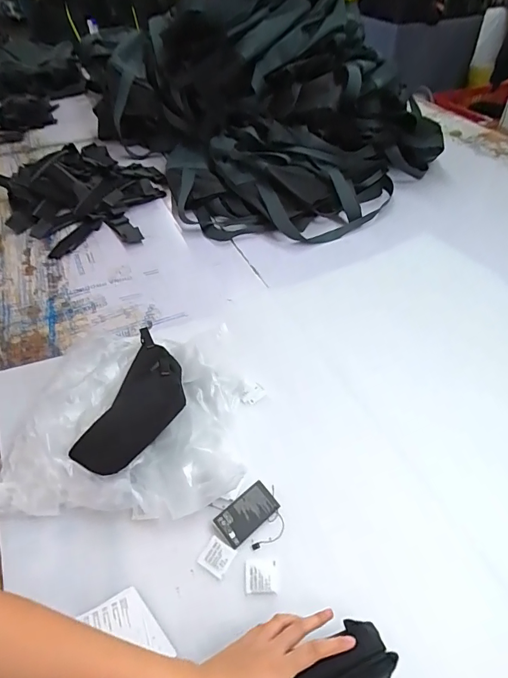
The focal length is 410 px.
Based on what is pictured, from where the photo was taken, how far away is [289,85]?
129.4 cm

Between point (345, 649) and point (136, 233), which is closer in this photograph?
point (345, 649)

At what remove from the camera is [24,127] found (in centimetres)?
162.2

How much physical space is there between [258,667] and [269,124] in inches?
51.69

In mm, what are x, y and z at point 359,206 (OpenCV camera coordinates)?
(320, -400, 1250)

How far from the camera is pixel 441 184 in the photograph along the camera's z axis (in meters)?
1.484

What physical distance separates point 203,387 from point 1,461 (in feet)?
1.082

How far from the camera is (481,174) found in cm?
153.3

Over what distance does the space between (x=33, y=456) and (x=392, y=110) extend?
138.4cm

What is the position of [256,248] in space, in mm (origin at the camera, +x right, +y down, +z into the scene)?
(8, -252, 1149)

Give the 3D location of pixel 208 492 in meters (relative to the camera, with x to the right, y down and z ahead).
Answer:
(-0.062, 0.208, 0.562)

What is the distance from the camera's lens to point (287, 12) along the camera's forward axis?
1446 millimetres

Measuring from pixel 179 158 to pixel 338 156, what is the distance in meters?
0.606

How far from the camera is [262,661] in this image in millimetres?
400

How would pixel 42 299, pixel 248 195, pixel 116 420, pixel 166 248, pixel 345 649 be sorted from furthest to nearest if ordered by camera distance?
pixel 248 195, pixel 166 248, pixel 42 299, pixel 116 420, pixel 345 649

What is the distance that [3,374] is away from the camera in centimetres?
79.7

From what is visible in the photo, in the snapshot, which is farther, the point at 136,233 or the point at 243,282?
the point at 136,233

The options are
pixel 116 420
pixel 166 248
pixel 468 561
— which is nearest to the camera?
pixel 116 420

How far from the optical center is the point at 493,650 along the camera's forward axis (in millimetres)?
670

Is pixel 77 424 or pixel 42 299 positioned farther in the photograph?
pixel 42 299

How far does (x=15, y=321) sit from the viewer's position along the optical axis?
892 mm

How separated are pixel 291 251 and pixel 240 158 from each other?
1.112ft

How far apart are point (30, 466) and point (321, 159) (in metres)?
1.145
